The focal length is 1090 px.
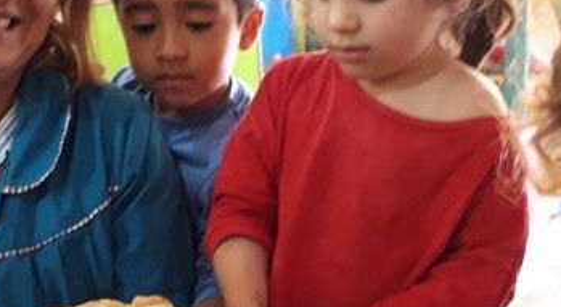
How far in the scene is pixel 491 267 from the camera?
118 cm

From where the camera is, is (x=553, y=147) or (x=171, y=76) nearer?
(x=553, y=147)

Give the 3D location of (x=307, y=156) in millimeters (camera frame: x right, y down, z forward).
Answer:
(31, 4, 1247)

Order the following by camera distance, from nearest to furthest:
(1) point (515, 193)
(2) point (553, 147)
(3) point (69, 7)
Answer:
(2) point (553, 147), (1) point (515, 193), (3) point (69, 7)

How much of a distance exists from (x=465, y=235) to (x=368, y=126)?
159 millimetres

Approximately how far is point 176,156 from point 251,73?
1.56 meters

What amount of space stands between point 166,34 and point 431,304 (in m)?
0.52

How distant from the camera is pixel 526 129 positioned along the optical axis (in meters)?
1.00

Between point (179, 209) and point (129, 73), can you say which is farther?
point (129, 73)

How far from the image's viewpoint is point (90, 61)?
1443 mm

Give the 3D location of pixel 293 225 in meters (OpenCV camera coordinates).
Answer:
(0.01, 0.08, 1.25)

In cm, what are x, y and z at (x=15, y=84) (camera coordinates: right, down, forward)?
(-34, -9, 139)

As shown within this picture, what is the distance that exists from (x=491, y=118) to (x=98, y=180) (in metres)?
0.48

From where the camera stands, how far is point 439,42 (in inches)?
48.9

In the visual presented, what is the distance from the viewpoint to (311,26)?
128cm

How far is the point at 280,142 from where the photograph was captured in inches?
50.9

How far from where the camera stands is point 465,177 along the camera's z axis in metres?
1.18

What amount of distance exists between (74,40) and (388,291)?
54 cm

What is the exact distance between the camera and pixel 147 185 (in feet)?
4.43

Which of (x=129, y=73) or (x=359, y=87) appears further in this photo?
(x=129, y=73)

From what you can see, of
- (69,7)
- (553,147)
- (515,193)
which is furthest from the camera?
(69,7)

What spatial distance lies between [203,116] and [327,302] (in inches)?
15.2

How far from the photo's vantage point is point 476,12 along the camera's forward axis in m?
1.25
